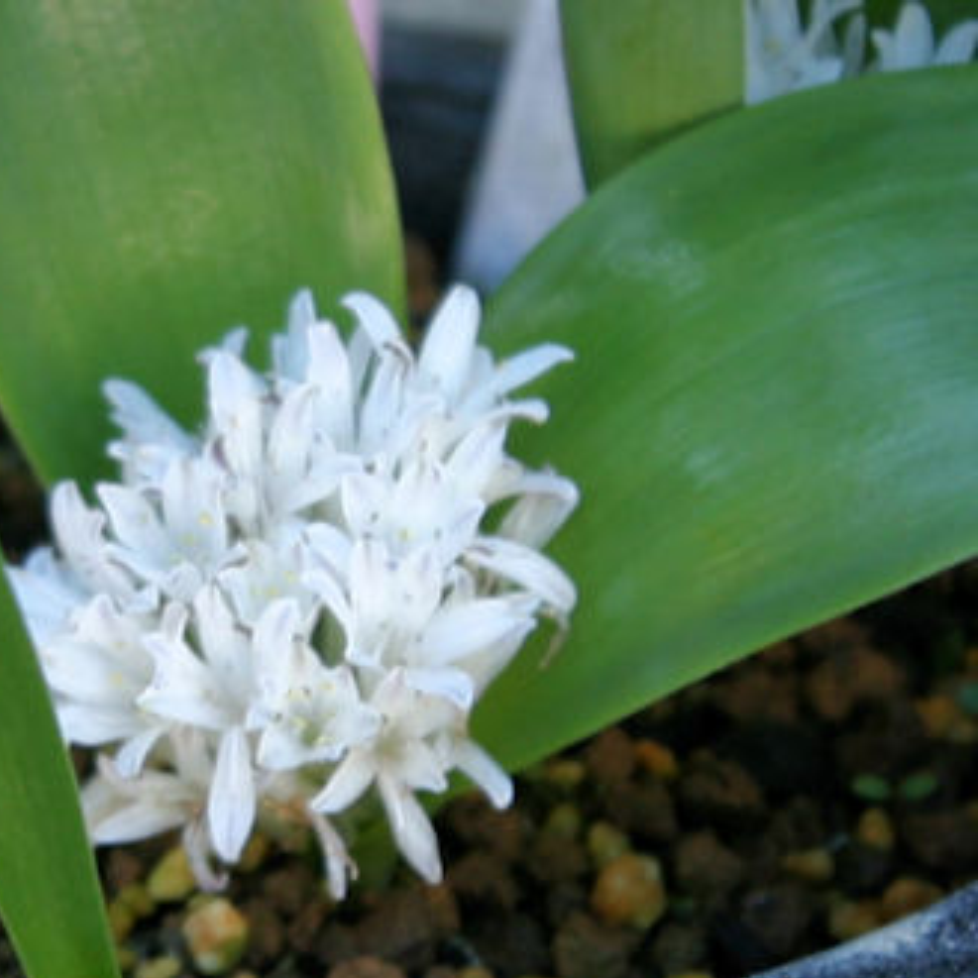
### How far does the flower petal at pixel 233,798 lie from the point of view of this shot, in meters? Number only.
0.219

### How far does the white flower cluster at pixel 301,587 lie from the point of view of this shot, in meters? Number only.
0.224

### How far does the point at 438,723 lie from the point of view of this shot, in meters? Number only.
0.225

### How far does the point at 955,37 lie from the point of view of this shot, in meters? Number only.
0.258

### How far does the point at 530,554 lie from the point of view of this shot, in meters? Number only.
0.223

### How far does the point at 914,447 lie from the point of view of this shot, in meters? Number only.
0.220

